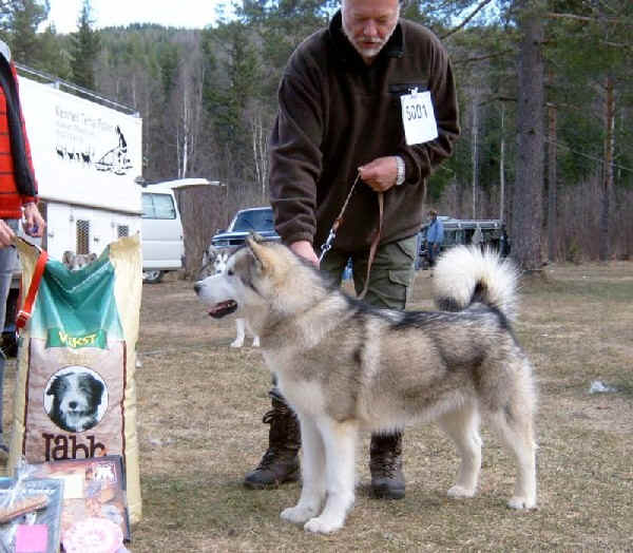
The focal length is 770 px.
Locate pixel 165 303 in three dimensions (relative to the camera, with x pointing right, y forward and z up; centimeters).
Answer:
(-247, 1253, -44)

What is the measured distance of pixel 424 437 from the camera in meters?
4.21

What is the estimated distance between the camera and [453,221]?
27.8 metres

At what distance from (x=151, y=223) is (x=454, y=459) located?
12.1 meters

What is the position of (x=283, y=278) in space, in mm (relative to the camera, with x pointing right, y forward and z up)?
(-123, 2852, -6)

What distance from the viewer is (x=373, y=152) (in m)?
3.31

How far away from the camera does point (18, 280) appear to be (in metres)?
5.83

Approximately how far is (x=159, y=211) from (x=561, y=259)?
15206mm

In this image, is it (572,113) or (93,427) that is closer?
(93,427)

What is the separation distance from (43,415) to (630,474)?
2.58m

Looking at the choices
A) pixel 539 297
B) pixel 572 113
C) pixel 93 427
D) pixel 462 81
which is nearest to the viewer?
pixel 93 427

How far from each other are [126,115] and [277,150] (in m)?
6.54

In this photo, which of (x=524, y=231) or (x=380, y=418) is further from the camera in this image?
(x=524, y=231)

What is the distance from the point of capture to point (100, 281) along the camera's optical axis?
271 cm

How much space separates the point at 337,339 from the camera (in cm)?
287

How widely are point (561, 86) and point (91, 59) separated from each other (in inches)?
1039

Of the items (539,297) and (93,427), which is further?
(539,297)

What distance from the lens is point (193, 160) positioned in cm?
3772

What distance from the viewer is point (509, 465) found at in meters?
3.69

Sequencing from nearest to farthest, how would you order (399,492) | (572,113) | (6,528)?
(6,528), (399,492), (572,113)

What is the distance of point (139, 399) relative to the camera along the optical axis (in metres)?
5.26

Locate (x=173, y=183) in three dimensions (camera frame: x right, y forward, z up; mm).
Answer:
(-3211, 17250, 2097)

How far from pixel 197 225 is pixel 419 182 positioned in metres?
15.5
